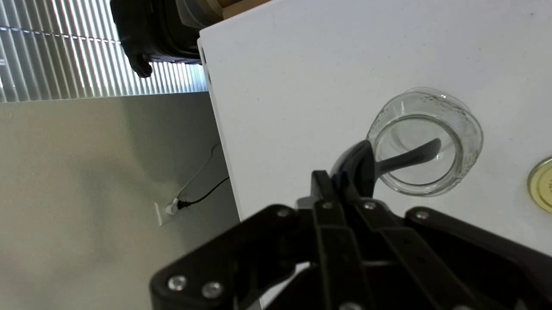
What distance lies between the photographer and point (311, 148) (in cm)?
44.7

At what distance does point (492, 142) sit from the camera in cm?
34.4

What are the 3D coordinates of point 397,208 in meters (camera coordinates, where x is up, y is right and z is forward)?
(-0.067, 0.157, 0.408)

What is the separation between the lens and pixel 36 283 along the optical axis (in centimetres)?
63.7

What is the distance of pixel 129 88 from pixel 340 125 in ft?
2.411

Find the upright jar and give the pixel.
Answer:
(471, 128)

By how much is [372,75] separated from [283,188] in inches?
8.17

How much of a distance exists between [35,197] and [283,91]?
0.570 m

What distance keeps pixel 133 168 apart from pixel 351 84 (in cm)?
66.0

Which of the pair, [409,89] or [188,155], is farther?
[188,155]

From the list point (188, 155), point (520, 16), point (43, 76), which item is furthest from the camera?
point (188, 155)

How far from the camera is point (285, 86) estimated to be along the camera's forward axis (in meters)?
0.445

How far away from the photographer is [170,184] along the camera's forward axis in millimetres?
945

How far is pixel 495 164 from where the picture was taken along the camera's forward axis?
1.140 ft

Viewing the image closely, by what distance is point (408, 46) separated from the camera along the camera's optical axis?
1.187ft

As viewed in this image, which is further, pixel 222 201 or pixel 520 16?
pixel 222 201

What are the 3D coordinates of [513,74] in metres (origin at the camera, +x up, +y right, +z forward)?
(0.084, 0.242, 0.323)

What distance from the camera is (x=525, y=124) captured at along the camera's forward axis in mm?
327
